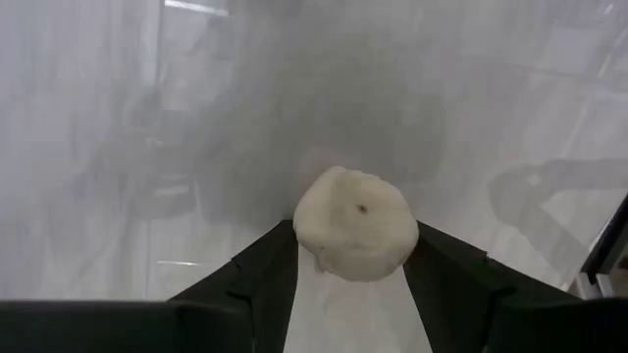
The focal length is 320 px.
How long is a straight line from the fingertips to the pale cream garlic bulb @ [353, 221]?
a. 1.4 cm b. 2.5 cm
b
